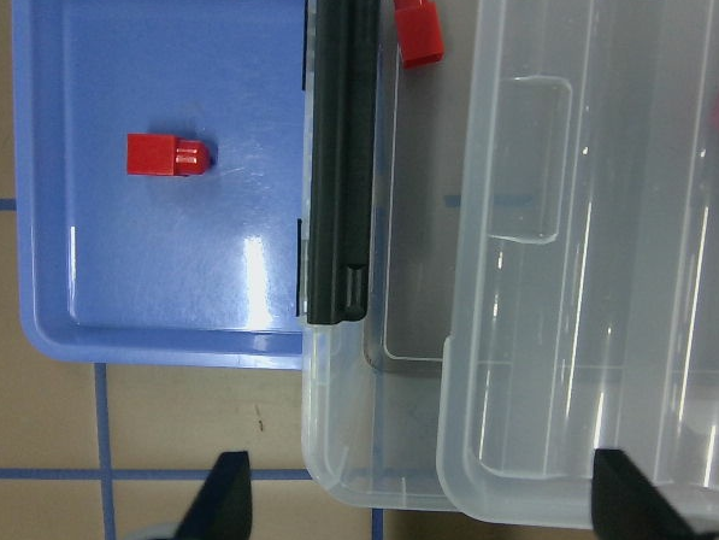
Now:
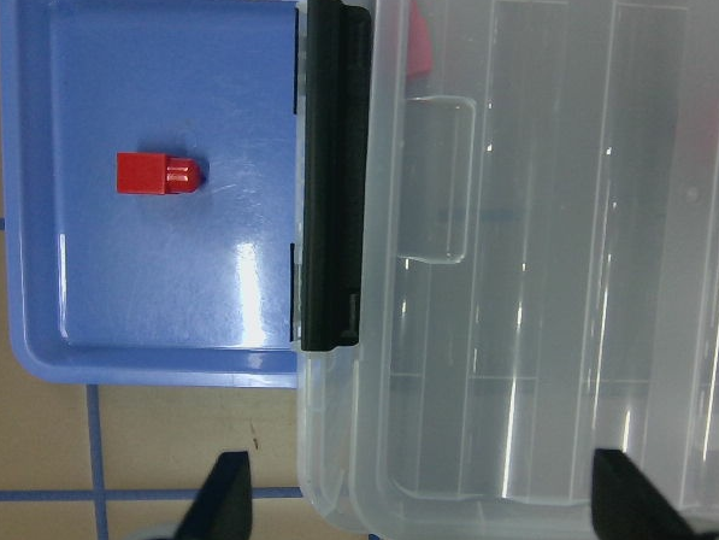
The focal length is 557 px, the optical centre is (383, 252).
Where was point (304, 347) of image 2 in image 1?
[310, 321]
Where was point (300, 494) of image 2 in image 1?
[306, 475]
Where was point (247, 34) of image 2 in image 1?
[257, 18]
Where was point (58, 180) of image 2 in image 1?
[69, 161]
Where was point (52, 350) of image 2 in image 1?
[61, 329]
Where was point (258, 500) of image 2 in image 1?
[264, 482]
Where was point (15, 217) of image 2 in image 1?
[26, 198]
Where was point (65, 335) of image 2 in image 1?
[74, 315]
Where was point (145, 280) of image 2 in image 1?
[153, 261]
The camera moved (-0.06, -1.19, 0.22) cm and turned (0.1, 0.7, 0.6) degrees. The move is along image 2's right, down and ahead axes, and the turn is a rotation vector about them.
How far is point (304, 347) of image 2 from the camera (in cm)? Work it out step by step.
Match in image 1: (310, 321)
Lens distortion: small
Corrected for the turn = (310, 321) rotated by (-0.1, -0.7, -0.6) degrees = (304, 323)
Parallax in y = 323 - 347 = -24 px
Pixels from centre = 323 - 252 = 71 px
Depth = (focal length * move down - pixels from centre * move ahead) / parallax = (557 * (-1.19) - 71 * 0.22) / (-24) = (-662.83 - 15.62) / (-24) = -678.45 / (-24) = 28.3 cm
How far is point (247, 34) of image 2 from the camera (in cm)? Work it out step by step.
Match in image 1: (257, 18)
Lens distortion: small
Corrected for the turn = (257, 18) rotated by (-0.1, -0.7, -0.6) degrees = (247, 20)
Parallax in y = 20 - 34 = -14 px
Pixels from centre = 20 - 252 = -232 px
Depth = (focal length * move down - pixels from centre * move ahead) / parallax = (557 * (-1.19) - (-232) * 0.22) / (-14) = (-662.83 - (-51.04)) / (-14) = -611.79 / (-14) = 43.7 cm
